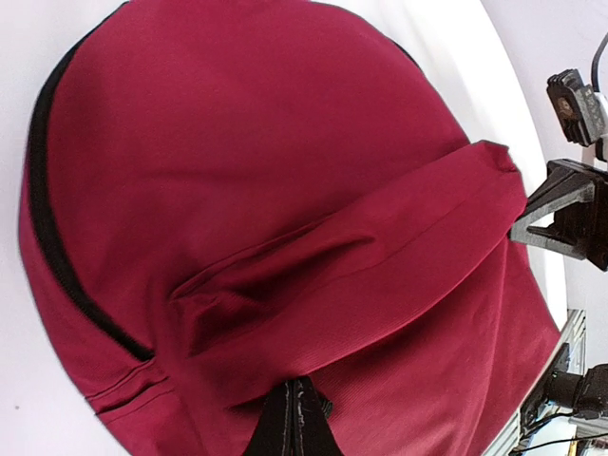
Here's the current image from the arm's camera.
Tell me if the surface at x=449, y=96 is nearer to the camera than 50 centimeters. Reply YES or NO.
YES
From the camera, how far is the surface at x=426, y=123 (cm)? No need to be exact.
21 centimeters
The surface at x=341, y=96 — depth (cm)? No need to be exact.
20 centimeters
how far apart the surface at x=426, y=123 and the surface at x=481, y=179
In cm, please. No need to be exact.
6 centimeters
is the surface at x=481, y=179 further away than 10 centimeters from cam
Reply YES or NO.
YES
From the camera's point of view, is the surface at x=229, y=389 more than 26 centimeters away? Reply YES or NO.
NO
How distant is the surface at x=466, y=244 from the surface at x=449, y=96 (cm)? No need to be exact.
27 centimeters
